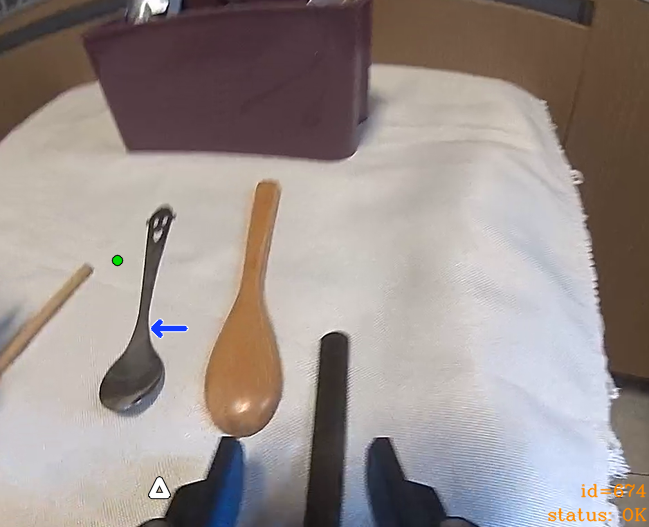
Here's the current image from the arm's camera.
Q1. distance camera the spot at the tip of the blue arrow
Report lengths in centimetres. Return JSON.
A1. {"result_cm": 17.7}

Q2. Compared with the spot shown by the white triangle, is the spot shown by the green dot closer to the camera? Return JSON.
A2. {"result": false}

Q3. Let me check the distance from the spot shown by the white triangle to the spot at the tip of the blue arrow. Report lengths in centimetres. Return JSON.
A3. {"result_cm": 7.3}

